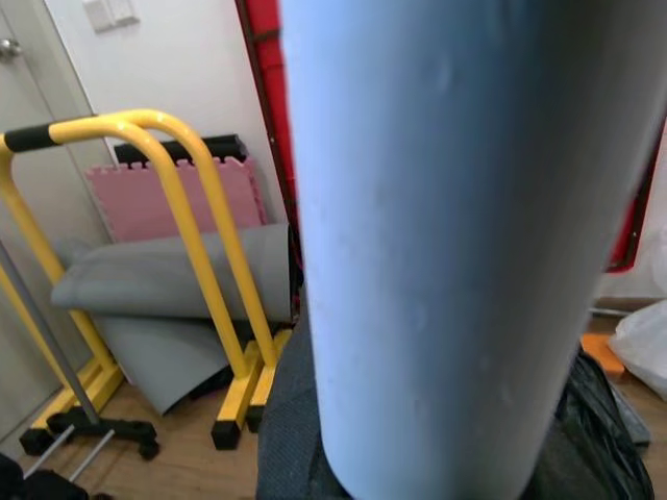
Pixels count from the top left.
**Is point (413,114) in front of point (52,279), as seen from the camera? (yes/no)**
yes

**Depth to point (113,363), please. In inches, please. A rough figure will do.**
Around 47 inches.

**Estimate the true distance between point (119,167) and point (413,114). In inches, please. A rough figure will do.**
It comes to 52 inches.

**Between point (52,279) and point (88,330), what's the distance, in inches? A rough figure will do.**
It comes to 7 inches.

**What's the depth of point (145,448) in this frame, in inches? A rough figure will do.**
It's about 38 inches away.

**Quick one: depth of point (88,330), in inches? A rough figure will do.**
Point (88,330) sits about 45 inches away.

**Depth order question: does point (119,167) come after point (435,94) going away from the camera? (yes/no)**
yes

